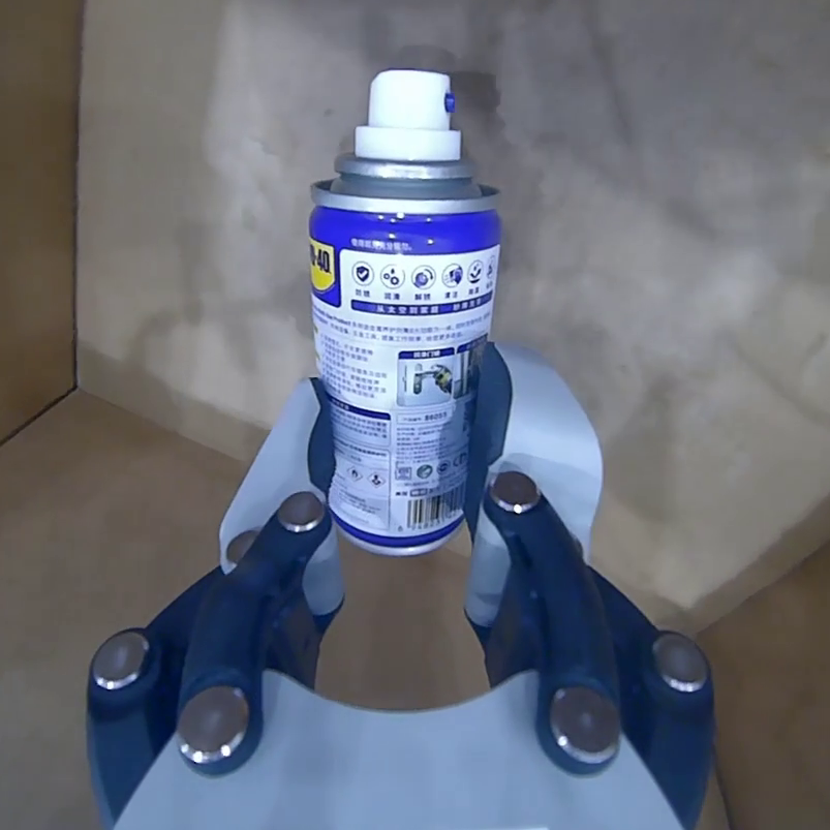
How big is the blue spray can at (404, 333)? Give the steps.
Real size ≈ 10.5 cm
Endpoints: (404, 70), (404, 555)
Apparent size = 555 - 70 = 485 px
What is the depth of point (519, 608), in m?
0.072
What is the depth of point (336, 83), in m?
0.129
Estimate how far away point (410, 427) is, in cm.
10.9
